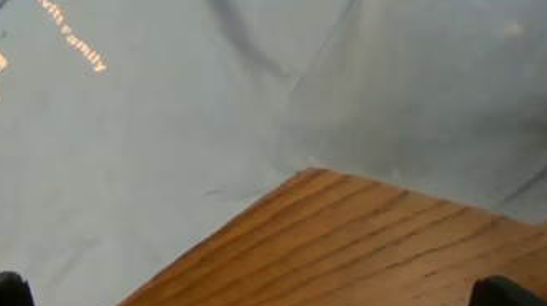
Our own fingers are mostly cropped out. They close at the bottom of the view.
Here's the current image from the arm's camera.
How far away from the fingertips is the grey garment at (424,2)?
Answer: 17 centimeters
